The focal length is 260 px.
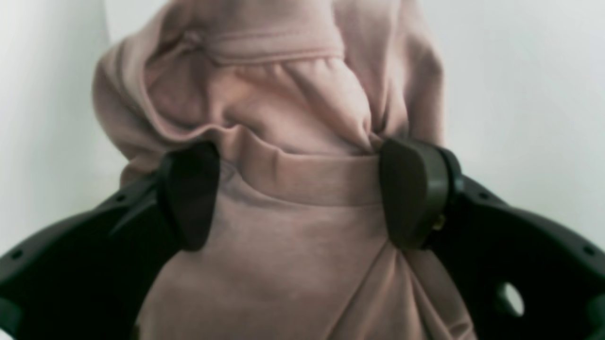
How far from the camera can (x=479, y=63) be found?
0.105m

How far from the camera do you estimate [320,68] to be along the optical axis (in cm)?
8.9

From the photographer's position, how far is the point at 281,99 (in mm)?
94

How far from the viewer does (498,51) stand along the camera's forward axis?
102 mm

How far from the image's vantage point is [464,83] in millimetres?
101
